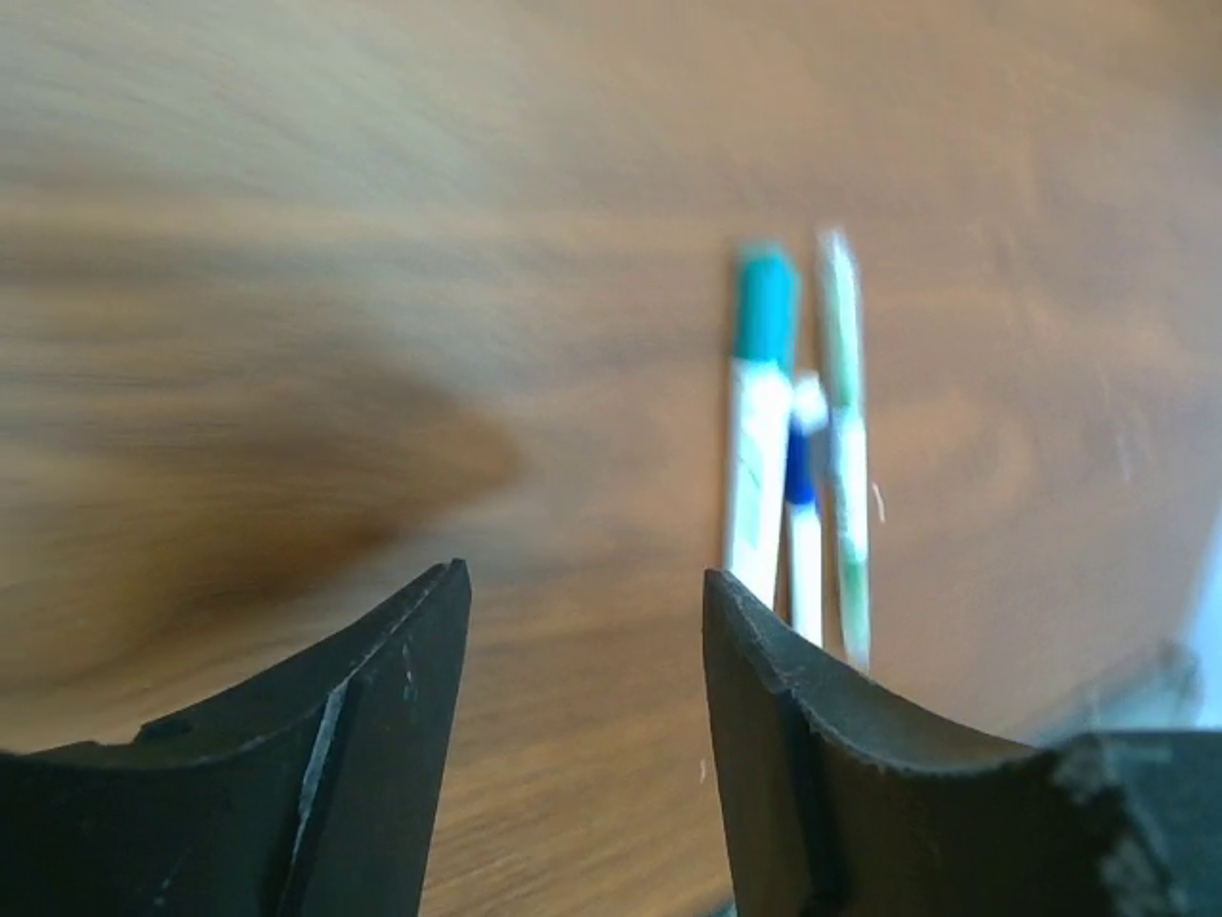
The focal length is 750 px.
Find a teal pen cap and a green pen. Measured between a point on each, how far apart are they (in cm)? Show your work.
Teal pen cap: pixel (770, 285), depth ~ 19.2 cm
Green pen: pixel (837, 268), depth ~ 21.4 cm
Gap across the image ~ 2.6 cm
Depth gap = 21.4 - 19.2 = 2.2 cm
Straight-line distance = sqrt(gap across the image**2 + depth gap**2) = sqrt(2.6**2 + 2.2**2) = 3.4 cm
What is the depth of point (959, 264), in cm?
24.7
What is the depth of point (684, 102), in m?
0.17
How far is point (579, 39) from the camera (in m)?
0.15
